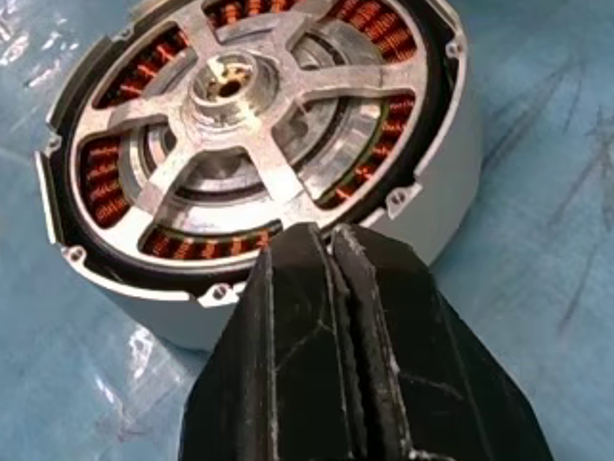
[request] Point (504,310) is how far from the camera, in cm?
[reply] 14.5 centimetres.
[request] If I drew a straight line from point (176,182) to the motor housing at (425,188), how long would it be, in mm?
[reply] 48 millimetres.
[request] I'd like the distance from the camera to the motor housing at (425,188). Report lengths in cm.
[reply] 13.2 centimetres.
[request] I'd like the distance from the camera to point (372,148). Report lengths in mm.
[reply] 138 millimetres.
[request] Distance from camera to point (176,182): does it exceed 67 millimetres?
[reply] Yep.
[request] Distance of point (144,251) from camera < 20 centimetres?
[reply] Yep.
